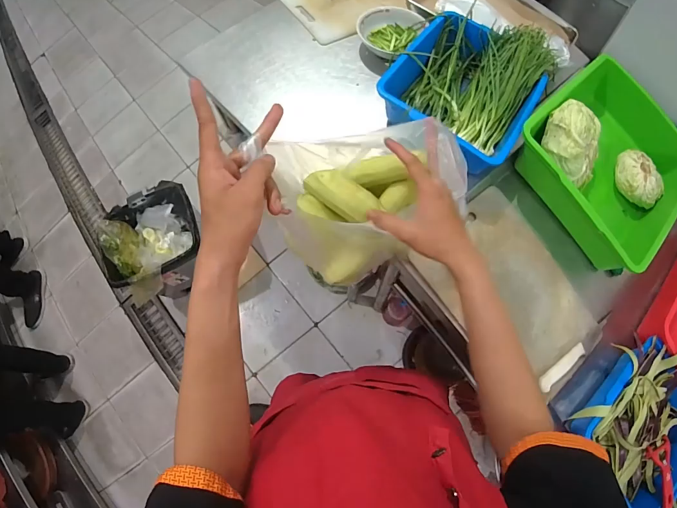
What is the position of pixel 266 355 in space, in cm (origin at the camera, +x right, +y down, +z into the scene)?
(-27.6, 39.0, 147.9)

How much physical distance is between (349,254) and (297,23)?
1.919 feet

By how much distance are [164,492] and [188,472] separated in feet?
0.11

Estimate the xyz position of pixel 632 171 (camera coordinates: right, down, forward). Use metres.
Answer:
(0.599, -0.180, 0.626)

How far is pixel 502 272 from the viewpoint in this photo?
0.64 m

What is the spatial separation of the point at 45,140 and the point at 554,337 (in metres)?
2.57

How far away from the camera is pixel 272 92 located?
2.361ft

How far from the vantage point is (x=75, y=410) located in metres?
1.35

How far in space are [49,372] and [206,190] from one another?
1.73 meters

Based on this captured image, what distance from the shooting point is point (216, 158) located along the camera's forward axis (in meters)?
0.32

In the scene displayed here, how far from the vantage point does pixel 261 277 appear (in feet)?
5.08

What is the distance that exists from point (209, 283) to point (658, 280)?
86.7 cm

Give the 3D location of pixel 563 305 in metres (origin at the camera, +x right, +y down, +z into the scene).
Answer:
(0.411, 0.082, 0.632)

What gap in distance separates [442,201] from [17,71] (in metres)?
3.12

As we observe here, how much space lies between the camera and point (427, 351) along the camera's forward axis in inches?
50.95

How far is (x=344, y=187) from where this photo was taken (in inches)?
21.14

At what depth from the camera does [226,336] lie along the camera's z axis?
344 millimetres

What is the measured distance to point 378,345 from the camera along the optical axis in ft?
4.70
